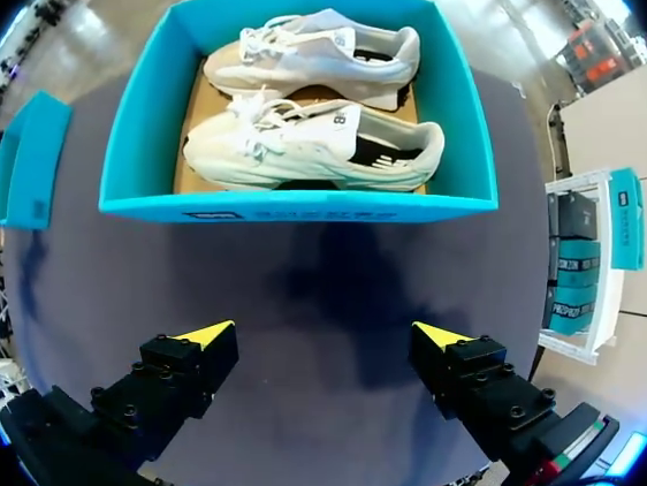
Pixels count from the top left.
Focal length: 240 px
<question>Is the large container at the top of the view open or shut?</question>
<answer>The large container is open.</answer>
<question>Report the depth value at the spot at pixel (347, 247). In centimetres, please.</question>
<answer>Approximately 30.7 centimeters</answer>
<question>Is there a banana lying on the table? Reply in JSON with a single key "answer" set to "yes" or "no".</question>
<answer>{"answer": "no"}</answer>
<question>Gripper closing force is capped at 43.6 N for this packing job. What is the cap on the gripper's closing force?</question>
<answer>43.6 N</answer>
<question>Which object, the shoebox at pixel (298, 204) or the spot at pixel (318, 351), has more distance to the camera?</question>
<answer>The spot at pixel (318, 351)</answer>
<question>For the spot at pixel (440, 351) and the spot at pixel (389, 343), which is farther from the camera?</question>
<answer>The spot at pixel (389, 343)</answer>
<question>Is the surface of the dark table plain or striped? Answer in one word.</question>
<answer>Plain</answer>
